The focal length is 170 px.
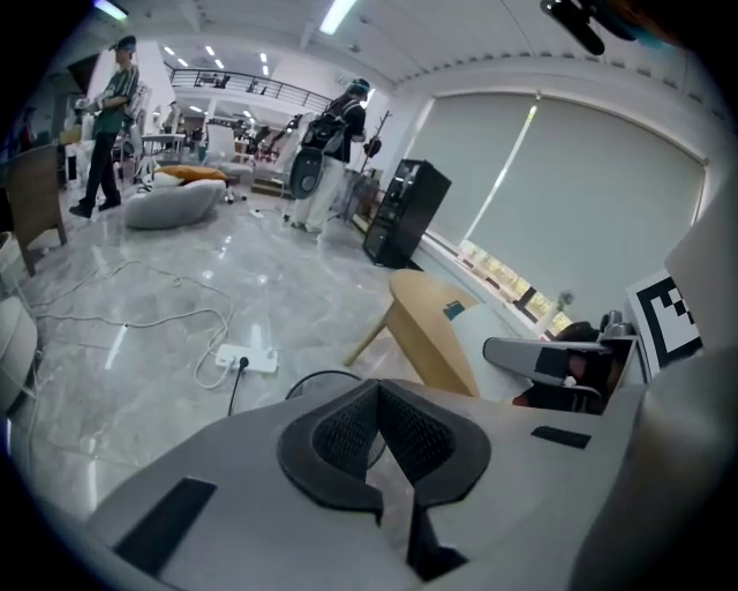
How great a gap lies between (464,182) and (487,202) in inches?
15.54

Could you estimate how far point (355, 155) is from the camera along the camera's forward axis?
3072 millimetres

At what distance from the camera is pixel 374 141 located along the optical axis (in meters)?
1.77

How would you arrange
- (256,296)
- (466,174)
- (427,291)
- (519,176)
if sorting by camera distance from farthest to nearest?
1. (466,174)
2. (519,176)
3. (256,296)
4. (427,291)

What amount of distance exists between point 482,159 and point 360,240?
5.579ft

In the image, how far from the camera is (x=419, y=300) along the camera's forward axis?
18.23 inches

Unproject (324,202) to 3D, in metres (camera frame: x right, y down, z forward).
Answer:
(-0.509, -0.899, 1.548)

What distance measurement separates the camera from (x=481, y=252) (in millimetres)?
1571

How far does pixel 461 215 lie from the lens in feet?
5.51

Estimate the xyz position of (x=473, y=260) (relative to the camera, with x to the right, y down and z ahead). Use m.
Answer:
(1.009, -0.353, 1.654)

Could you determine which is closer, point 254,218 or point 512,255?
point 512,255

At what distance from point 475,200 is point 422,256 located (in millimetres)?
838

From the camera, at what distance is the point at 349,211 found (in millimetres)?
2552

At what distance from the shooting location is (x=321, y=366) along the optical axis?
65.7 cm

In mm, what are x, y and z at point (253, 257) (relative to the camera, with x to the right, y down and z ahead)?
(-817, -240, 996)

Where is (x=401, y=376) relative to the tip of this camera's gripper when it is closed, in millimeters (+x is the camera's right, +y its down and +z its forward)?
(114, 346, 674)

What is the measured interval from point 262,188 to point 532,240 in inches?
136.37

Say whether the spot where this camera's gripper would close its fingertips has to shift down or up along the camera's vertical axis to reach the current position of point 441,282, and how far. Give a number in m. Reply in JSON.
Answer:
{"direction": "up", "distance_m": 0.102}

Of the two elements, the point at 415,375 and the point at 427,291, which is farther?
the point at 415,375

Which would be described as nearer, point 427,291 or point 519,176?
point 427,291

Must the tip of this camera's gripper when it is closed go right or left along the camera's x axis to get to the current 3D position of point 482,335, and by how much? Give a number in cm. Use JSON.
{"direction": "right", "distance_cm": 10.4}

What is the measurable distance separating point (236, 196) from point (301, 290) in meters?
2.04

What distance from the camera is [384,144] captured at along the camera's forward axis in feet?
7.98

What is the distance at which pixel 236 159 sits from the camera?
1.50m

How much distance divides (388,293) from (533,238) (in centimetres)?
132.8

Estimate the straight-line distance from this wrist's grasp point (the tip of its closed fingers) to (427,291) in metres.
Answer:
0.47

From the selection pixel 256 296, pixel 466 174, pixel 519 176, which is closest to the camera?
pixel 256 296
